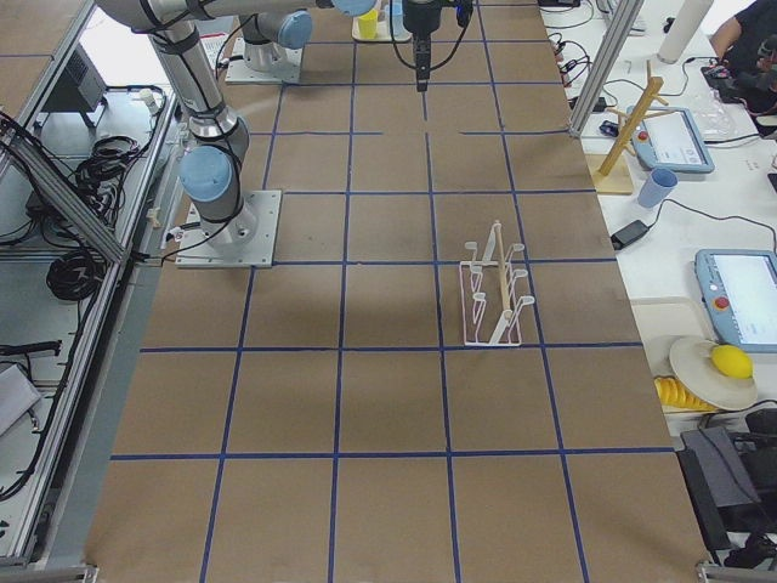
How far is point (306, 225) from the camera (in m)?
1.24
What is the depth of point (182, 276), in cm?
116.0
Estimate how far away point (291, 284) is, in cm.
115.0
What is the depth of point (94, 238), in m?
1.83
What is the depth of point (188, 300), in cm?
112.6
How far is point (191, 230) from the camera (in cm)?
121.7
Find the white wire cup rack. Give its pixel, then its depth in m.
(493, 312), 1.105 m
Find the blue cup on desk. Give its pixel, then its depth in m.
(661, 182), 1.304 m
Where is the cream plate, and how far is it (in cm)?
(692, 368), 107.4 cm
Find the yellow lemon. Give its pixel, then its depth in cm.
(729, 360), 104.4 cm
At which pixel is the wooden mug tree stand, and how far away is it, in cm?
(616, 175), 140.9 cm
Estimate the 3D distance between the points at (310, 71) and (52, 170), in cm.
97.8
